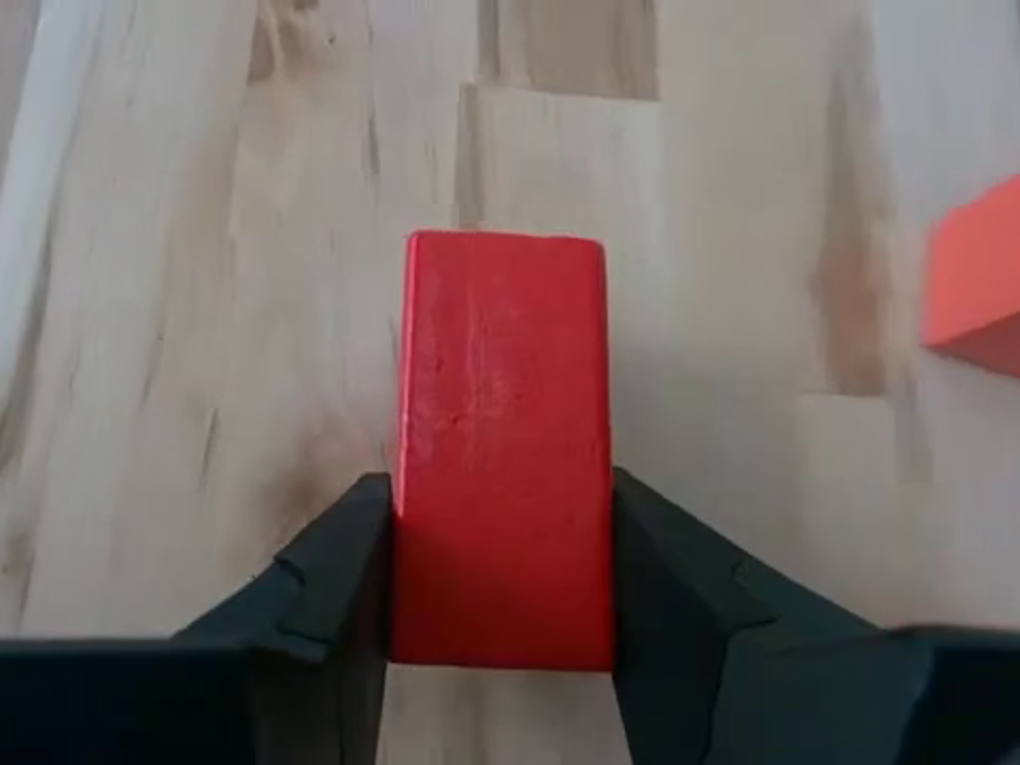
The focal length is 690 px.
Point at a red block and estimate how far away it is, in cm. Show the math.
Pixel: (502, 538)
Opposite edges: (502, 667), (507, 235)
Apparent span = sqrt((507 - 502)^2 + (667 - 235)^2) = 432 px
Real span ≈ 5.8 cm
Distance from the camera = focal length * real span / apparent span = 690 * 5.8 / 432 = 9.3 cm
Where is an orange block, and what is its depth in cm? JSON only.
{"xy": [1016, 245], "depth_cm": 11.9}
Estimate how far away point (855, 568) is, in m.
0.122
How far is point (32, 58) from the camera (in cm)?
13.7
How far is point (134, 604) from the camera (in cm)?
11.2
